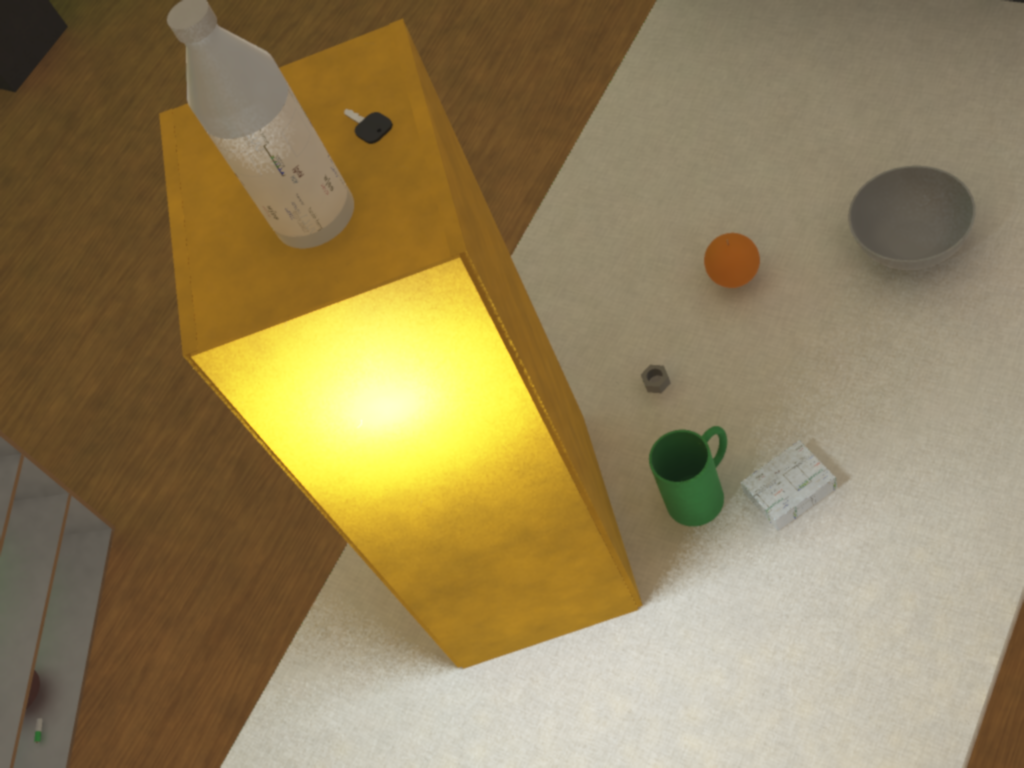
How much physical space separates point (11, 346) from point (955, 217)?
218.3 cm

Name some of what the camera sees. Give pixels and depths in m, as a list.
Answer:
- nut [652,373]: 1.703 m
- bowl [912,217]: 1.723 m

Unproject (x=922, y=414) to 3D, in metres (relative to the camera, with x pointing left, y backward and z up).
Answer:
(-0.492, -1.576, -0.037)

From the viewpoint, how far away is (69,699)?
2.468 m

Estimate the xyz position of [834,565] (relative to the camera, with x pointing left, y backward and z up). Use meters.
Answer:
(-0.370, -1.507, -0.208)

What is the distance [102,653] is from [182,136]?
5.348ft

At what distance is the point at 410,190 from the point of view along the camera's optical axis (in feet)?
3.392

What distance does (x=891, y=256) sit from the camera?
1699mm

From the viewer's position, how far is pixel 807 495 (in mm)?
1530

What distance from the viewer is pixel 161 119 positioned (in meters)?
1.163

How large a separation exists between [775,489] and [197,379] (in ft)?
5.285

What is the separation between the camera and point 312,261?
1.023 metres

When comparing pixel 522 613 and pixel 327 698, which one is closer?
pixel 522 613

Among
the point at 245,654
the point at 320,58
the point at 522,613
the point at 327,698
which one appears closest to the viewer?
the point at 320,58

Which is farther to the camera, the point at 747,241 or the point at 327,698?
the point at 747,241

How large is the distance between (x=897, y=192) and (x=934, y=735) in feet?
2.336

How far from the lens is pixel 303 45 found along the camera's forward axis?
10.844ft

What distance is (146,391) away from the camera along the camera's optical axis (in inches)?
111.67
